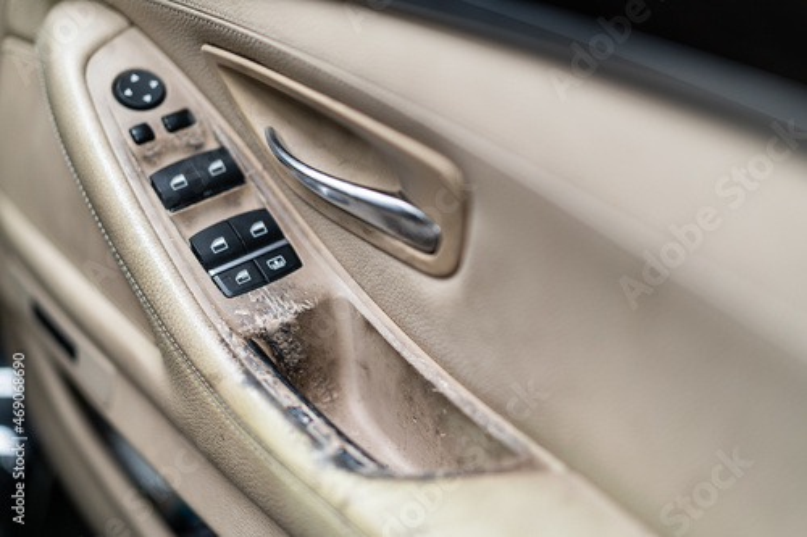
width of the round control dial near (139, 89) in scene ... 2.8 centimetres
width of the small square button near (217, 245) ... 2.1 centimetres
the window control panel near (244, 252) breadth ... 5.4 centimetres
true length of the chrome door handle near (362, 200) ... 9.5 centimetres
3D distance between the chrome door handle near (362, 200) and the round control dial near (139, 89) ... 15.7 centimetres
